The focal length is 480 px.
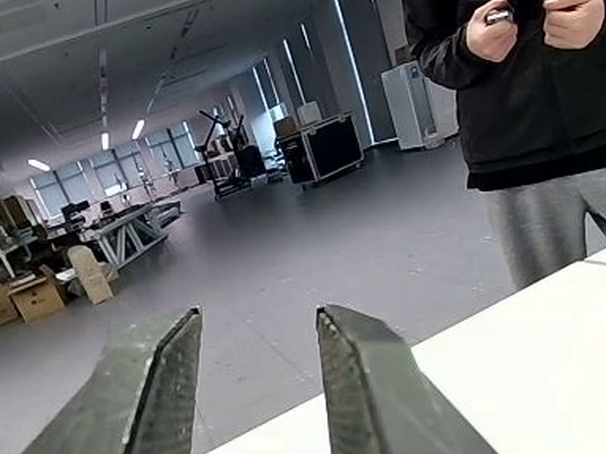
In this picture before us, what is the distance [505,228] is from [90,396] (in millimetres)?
1120

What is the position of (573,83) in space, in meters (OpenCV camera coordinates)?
(0.476, -0.249, 0.943)

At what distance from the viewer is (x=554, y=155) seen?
97.8 centimetres

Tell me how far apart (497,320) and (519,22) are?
0.571 meters

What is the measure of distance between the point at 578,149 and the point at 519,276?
0.943 feet

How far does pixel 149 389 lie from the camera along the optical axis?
0.062 m

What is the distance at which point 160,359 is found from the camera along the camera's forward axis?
6.8 centimetres

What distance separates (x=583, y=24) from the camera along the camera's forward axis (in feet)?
2.727

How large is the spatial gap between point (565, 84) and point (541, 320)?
1.879ft

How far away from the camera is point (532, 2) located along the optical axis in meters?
0.870

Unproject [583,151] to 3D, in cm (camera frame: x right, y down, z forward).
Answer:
(51.0, -13.3, 95.8)

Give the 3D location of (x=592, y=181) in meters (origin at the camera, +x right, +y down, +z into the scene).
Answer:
(0.546, -0.081, 0.987)

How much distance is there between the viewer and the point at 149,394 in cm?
6.2

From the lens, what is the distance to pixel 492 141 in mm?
1032

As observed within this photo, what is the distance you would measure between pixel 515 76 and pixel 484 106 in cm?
7.2

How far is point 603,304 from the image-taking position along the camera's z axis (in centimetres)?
53.6

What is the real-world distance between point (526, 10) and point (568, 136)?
239 millimetres

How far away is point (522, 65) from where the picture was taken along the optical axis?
0.970 m
